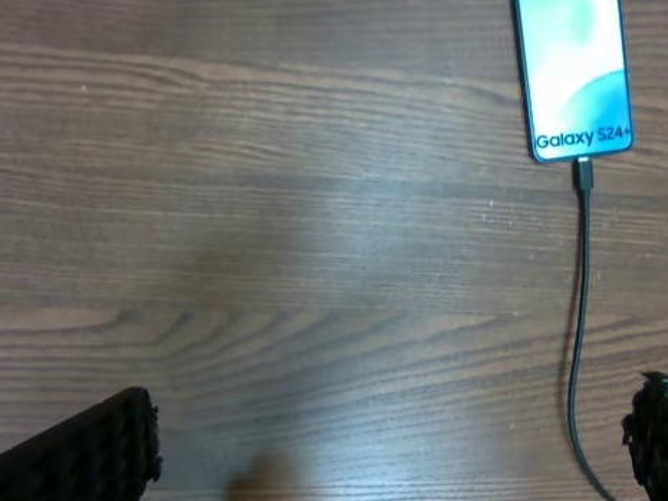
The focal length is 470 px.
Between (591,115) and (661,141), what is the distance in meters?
0.07

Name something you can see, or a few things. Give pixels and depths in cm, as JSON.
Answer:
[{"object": "connector", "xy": [581, 171], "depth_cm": 31.2}]

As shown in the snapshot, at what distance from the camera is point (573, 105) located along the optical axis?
30.7cm

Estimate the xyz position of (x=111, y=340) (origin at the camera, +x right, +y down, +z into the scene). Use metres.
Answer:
(-0.144, 0.059, 0.319)

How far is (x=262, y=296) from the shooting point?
31.9cm

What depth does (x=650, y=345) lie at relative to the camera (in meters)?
0.33

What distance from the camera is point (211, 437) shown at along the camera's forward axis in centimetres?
32.5

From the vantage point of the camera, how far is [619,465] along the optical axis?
1.100 ft

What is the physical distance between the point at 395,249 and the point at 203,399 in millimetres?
165

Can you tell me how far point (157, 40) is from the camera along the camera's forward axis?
306mm

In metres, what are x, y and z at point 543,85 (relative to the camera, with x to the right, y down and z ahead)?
(0.144, -0.114, 0.307)

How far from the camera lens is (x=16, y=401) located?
321 millimetres

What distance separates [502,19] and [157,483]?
0.40 meters

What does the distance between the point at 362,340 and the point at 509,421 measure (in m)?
0.12

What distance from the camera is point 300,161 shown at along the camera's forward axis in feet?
1.03
